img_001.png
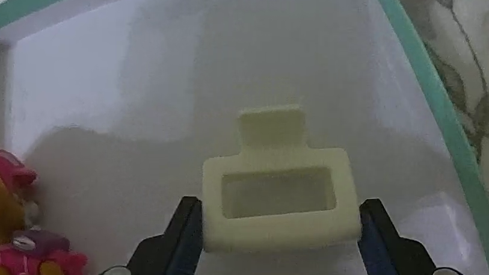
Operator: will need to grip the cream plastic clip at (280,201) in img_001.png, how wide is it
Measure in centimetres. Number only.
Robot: 4.8
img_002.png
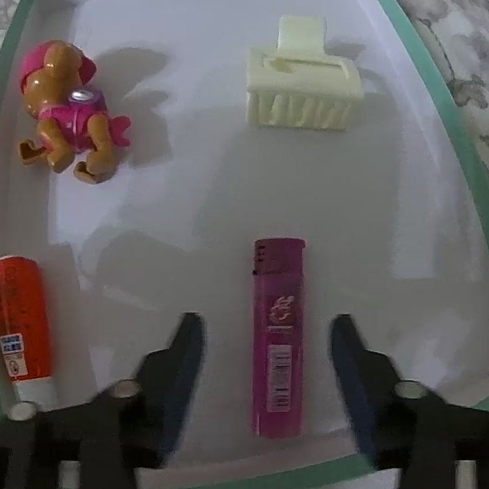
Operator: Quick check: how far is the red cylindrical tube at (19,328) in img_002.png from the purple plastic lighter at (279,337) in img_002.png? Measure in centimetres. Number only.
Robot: 10.4
